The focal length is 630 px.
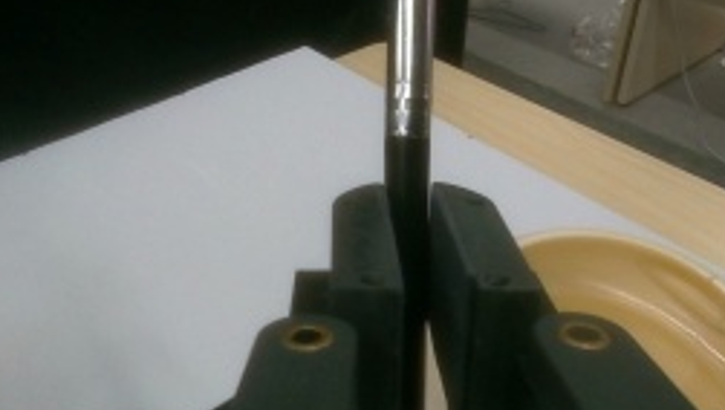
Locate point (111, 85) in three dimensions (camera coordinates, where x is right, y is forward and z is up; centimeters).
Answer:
(-27.8, 68.6, 13.3)

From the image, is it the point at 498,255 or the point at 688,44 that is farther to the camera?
the point at 688,44

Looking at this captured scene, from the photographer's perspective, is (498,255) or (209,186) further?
(209,186)

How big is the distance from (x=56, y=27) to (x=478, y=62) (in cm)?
154.7

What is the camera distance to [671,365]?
8.64 inches

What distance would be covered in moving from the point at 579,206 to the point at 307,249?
0.534ft

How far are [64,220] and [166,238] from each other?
6.9cm

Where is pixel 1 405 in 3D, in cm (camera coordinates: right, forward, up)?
(-16.3, 28.0, -9.1)

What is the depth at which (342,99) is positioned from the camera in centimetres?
48.3

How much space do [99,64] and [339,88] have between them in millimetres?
323

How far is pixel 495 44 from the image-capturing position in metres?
2.068

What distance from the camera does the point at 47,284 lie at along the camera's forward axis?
338 millimetres

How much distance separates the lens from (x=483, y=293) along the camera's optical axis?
0.073 m

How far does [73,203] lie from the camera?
0.393 meters

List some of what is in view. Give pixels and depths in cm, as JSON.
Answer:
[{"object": "silver ferrule", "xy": [411, 7], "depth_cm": 9.1}]

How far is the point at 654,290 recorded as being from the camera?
215 millimetres

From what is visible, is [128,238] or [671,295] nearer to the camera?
[671,295]

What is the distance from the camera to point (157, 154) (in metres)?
0.432
